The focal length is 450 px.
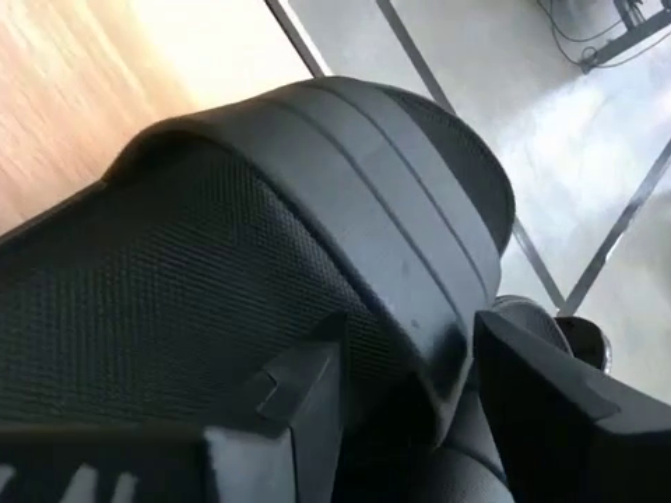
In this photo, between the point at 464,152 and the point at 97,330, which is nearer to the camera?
the point at 97,330

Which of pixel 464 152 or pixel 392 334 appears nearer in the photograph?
pixel 392 334

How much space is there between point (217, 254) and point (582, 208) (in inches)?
95.39

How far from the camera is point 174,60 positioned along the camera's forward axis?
0.158 metres

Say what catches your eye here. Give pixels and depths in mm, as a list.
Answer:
- slide (241, 266): 98 mm

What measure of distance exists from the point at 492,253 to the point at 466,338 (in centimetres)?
2.8

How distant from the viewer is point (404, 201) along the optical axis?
0.106 meters

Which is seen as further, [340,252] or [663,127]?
[663,127]

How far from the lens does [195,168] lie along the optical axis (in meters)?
0.103

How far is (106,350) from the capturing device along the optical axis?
0.314ft

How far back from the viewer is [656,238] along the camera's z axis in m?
2.563

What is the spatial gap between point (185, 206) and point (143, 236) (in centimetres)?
1.1

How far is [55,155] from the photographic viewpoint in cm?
13.3

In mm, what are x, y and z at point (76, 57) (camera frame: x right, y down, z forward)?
(-77, -58, 141)

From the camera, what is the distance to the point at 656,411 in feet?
0.187

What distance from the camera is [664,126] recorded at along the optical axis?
9.928ft

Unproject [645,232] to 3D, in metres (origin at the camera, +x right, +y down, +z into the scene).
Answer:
(1.817, -0.111, 2.494)

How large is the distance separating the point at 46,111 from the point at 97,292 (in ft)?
0.226
